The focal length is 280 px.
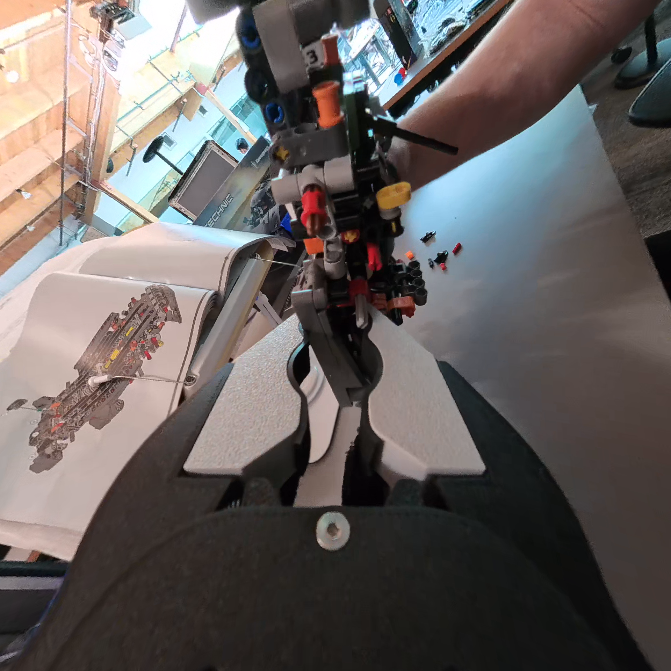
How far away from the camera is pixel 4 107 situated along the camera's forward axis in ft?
11.060

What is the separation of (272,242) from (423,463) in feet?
1.551

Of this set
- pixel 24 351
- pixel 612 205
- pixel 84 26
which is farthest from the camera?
pixel 84 26

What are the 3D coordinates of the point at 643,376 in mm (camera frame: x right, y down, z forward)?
(203, 27, 185)

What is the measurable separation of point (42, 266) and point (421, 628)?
638 millimetres

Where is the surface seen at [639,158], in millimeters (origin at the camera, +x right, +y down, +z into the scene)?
(1164, -677, 1078)

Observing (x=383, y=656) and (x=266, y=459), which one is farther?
(x=266, y=459)

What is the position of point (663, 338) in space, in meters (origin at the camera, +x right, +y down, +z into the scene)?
(0.219, 0.002, 0.189)

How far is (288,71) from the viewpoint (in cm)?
7.4

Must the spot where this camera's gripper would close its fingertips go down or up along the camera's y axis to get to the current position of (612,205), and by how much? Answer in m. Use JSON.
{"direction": "up", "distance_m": 0.105}

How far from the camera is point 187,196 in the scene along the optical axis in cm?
93.4

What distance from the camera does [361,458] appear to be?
29.4cm

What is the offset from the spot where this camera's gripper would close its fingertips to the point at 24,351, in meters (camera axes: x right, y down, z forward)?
(-0.315, 0.032, 0.134)

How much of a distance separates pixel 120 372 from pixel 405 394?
0.978ft

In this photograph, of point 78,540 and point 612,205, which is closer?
point 78,540

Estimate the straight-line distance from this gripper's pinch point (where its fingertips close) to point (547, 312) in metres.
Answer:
0.213

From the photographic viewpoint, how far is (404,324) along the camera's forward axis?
0.369 metres

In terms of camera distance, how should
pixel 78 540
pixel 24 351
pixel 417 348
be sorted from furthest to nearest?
1. pixel 24 351
2. pixel 78 540
3. pixel 417 348

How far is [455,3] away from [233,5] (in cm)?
243.8

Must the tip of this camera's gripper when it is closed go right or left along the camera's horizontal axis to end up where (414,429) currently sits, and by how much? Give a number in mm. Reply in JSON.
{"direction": "right", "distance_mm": 20}

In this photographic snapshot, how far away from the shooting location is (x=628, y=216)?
9.67 inches

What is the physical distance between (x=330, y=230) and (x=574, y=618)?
103 mm

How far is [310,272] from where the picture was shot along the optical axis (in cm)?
11.1

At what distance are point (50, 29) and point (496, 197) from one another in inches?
215.39

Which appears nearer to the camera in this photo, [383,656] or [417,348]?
[383,656]

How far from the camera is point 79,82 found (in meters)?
3.787

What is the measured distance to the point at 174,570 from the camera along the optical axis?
45 millimetres
